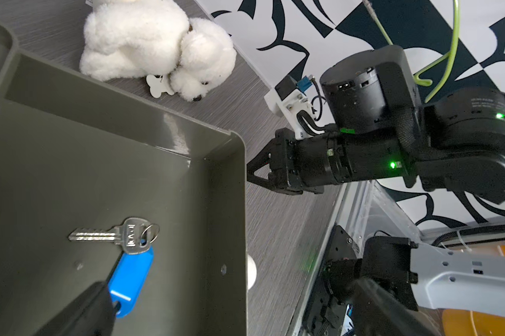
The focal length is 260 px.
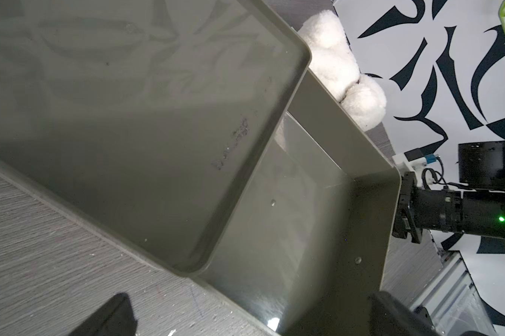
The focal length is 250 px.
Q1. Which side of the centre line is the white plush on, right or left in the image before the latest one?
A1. left

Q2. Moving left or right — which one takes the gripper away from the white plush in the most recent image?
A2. left

